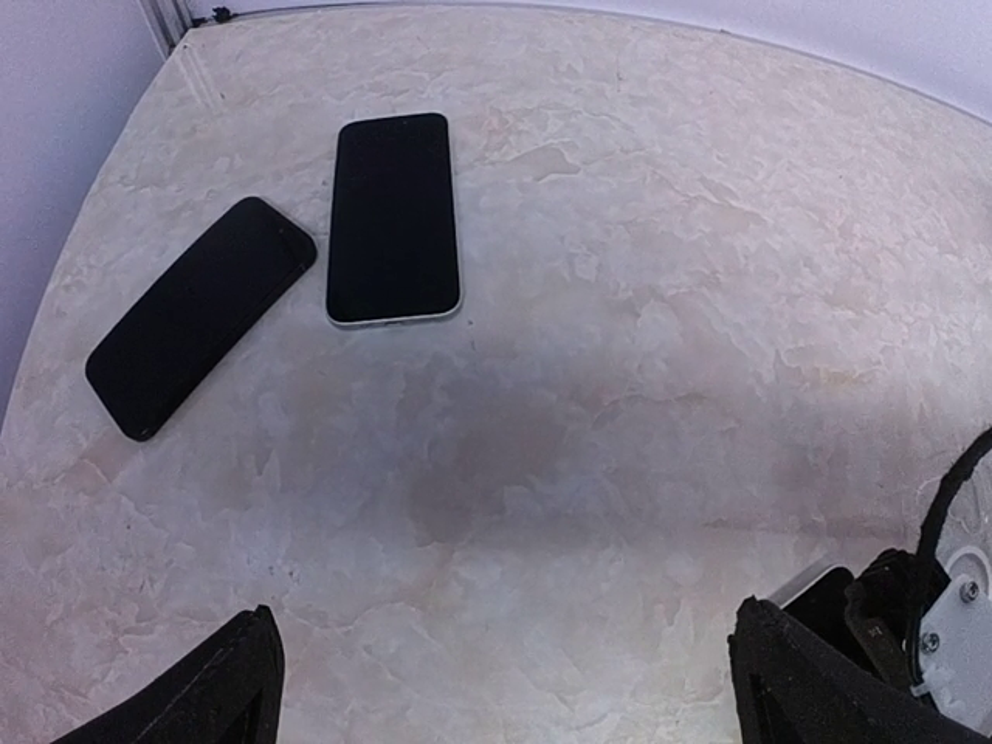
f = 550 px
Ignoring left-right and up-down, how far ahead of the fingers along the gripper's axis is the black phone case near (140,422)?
14.5 centimetres

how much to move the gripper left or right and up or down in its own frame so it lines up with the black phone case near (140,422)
left: 18.6 centimetres; down: 4.2 centimetres

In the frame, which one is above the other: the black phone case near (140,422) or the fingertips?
the black phone case near (140,422)

